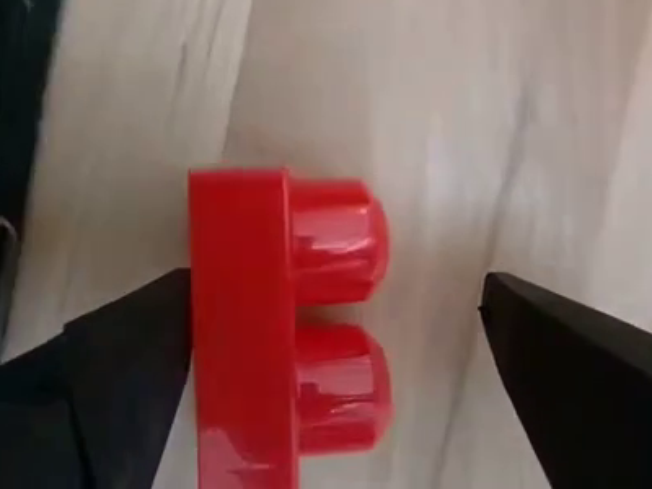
The Euclidean distance from the gripper fingertips to the red block at (287, 328) is 3 centimeters.
